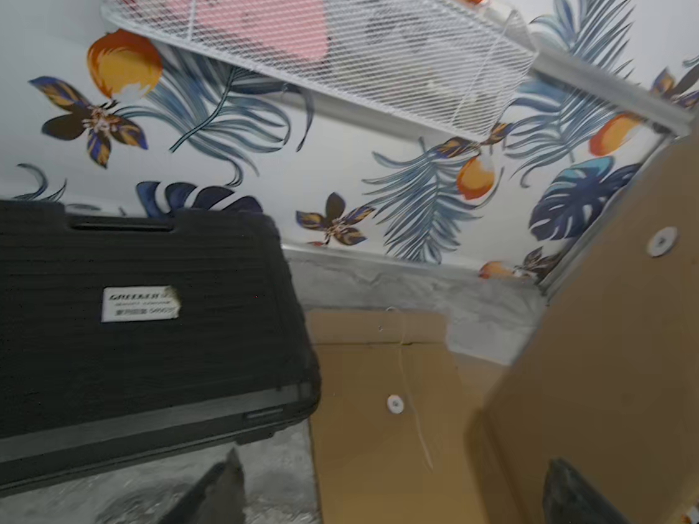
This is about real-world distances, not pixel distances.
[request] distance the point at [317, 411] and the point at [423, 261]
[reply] About 36.4 centimeters
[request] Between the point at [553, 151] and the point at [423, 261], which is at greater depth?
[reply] The point at [423, 261]
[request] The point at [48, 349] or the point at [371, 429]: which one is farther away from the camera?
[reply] The point at [371, 429]
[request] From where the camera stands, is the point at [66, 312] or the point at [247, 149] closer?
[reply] The point at [66, 312]
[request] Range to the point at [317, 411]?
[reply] About 50.7 centimeters
